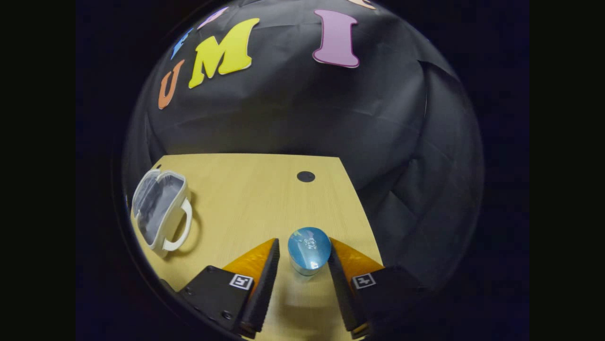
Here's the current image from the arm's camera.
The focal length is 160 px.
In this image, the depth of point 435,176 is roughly 49.1 cm.
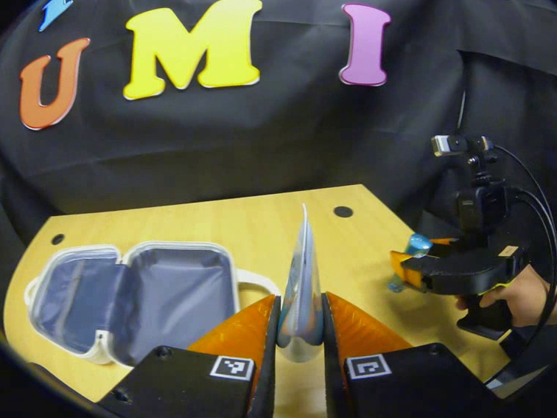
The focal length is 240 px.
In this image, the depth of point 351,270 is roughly 43.2 cm.
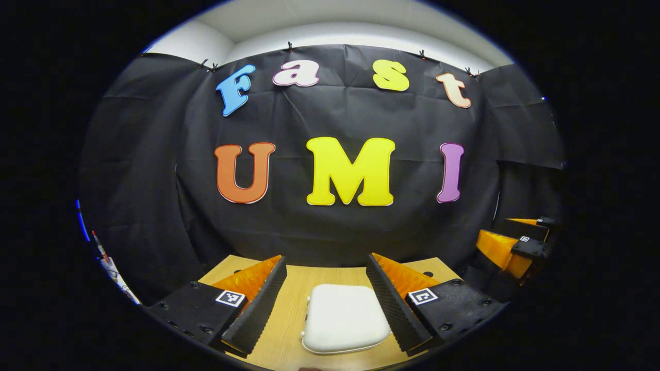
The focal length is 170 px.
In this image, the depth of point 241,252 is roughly 65.6 cm.
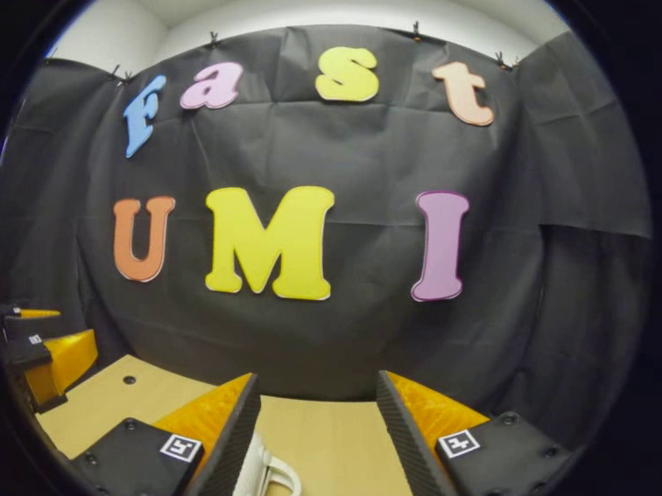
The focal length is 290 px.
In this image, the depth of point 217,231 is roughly 72.8 cm.
